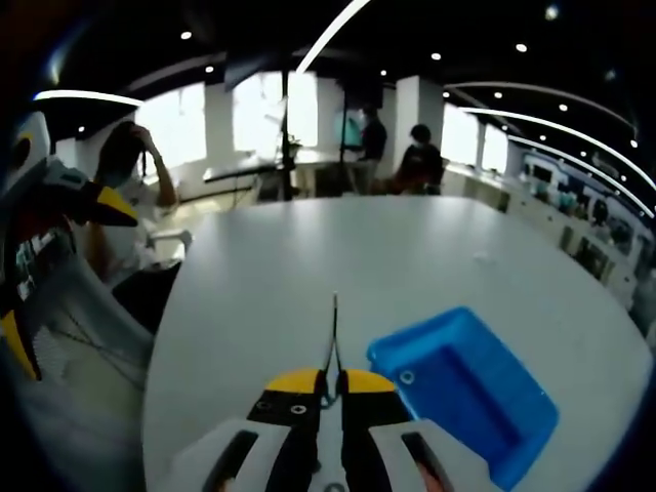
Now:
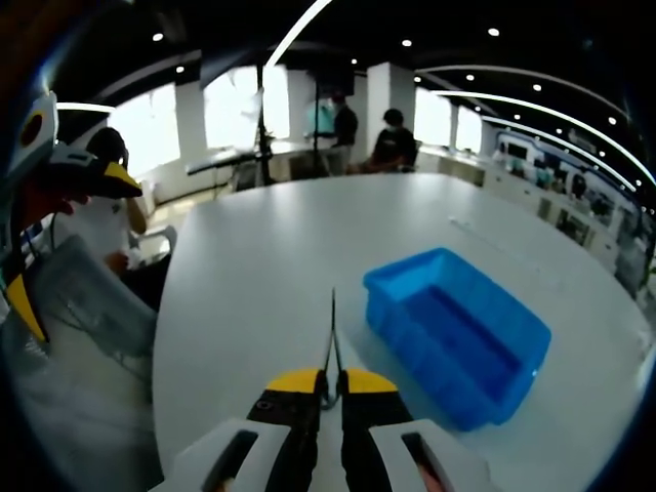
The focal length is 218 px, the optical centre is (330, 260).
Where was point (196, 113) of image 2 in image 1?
[224, 114]
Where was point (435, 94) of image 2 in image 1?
[462, 111]
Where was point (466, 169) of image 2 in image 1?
[492, 192]
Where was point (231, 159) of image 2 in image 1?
[250, 169]
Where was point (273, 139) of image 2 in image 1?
[299, 147]
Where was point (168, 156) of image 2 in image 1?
[194, 154]
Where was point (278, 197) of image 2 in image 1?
[297, 214]
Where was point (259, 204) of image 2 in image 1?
[277, 220]
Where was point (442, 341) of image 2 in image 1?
[445, 414]
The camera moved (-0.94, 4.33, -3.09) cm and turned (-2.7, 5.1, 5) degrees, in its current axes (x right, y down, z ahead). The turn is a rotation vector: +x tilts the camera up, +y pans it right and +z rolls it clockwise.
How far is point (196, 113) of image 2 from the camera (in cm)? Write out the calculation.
Same point in image 1: (224, 114)
Lens distortion: too large to triangulate
Depth ≈ 275.5 cm
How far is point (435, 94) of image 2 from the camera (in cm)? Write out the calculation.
Same point in image 1: (462, 111)
Lens distortion: too large to triangulate
Depth ≈ 365.6 cm
